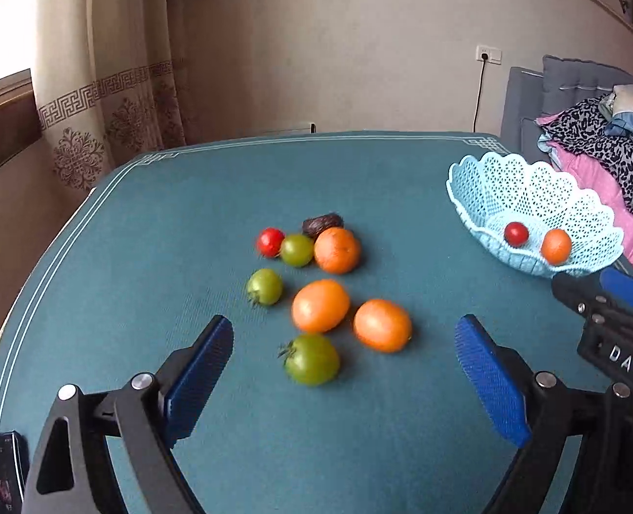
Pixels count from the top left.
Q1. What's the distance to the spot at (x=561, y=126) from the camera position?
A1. Roughly 107.6 cm

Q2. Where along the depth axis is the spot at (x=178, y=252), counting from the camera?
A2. Roughly 29.4 cm

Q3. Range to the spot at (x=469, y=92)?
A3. Roughly 131.8 cm

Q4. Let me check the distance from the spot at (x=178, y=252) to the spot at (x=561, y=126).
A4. Roughly 176.0 cm

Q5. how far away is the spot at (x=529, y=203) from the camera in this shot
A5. Roughly 31.9 cm

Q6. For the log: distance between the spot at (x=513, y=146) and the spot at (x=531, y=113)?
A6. Roughly 24.2 cm

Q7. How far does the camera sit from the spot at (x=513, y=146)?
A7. Roughly 137.5 cm

